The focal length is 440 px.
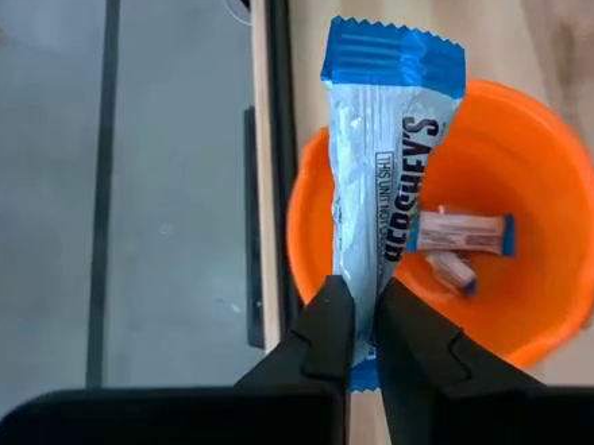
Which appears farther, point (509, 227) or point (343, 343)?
point (509, 227)

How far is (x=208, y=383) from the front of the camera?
1354 millimetres

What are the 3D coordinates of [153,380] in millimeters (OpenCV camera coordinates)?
(-460, 511, 1437)

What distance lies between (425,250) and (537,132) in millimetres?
130

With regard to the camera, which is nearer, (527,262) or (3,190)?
(527,262)

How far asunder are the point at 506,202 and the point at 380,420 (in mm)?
199

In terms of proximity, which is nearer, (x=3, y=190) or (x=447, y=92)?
(x=447, y=92)

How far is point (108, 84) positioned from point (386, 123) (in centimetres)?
186.3

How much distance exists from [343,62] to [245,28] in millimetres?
1567

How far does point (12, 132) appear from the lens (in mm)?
1885

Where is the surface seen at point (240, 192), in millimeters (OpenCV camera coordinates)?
(-176, -97, 1410)

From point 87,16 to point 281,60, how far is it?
1771 millimetres

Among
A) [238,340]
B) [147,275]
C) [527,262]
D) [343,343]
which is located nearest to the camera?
[343,343]

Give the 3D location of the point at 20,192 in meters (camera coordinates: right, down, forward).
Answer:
(-1.103, -0.122, 1.809)

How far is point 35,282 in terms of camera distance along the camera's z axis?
170.5 cm

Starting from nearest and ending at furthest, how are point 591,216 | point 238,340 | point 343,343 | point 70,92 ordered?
1. point 343,343
2. point 591,216
3. point 238,340
4. point 70,92

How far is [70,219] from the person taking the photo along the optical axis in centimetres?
168.7

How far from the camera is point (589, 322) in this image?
0.995 feet

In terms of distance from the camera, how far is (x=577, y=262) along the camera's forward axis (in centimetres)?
20.8

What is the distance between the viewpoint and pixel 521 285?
0.934ft

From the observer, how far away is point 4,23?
2.012 metres

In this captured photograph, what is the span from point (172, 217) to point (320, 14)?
46.26 inches

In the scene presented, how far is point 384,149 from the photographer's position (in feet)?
0.288
